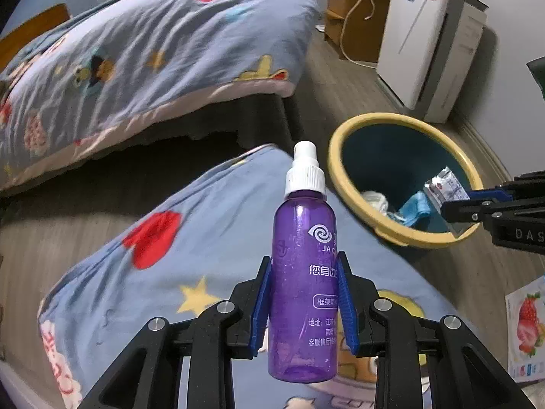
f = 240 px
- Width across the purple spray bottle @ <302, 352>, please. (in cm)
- 2.9 cm.
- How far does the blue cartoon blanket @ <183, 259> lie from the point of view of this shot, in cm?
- 24.7 cm.
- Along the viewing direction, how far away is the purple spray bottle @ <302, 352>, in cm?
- 8.1 cm.
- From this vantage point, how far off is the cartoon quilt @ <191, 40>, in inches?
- 11.7 in.
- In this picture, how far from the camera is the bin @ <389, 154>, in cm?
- 44.1 cm.
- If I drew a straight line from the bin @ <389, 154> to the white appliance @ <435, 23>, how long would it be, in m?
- 0.577 m.
